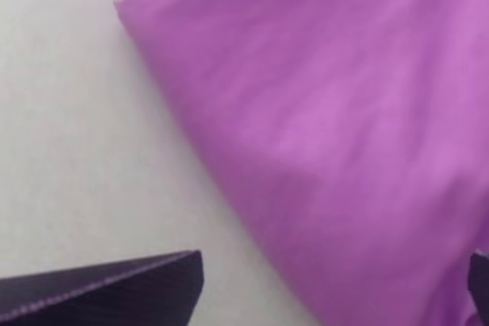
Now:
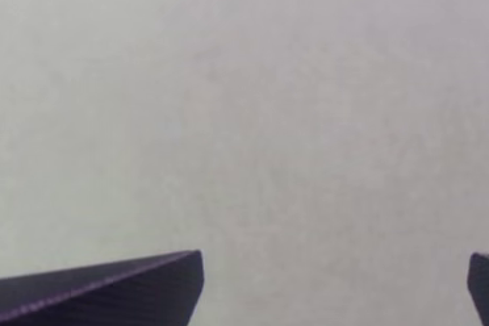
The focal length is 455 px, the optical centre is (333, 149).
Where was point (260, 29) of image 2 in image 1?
out of view
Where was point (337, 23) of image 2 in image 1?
out of view
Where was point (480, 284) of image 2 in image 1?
on the gripper
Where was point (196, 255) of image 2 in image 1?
on the gripper
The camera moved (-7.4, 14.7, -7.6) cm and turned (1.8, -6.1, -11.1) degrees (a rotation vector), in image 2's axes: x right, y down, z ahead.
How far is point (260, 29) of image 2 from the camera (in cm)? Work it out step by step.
In image 1: out of view, so can't triangulate
Depth by eye ≈ 18.9 cm
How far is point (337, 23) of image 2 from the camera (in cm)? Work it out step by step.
In image 1: out of view, so can't triangulate
Depth by eye ≈ 19.9 cm
